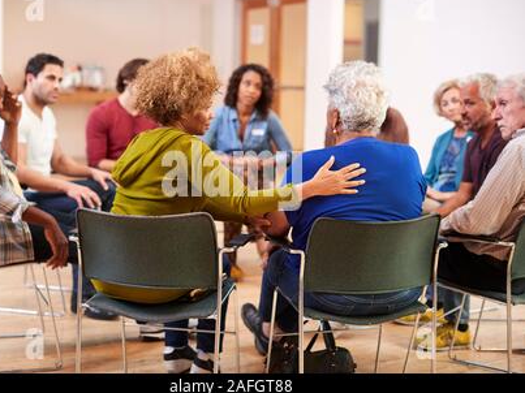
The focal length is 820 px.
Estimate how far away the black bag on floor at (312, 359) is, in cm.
320.3
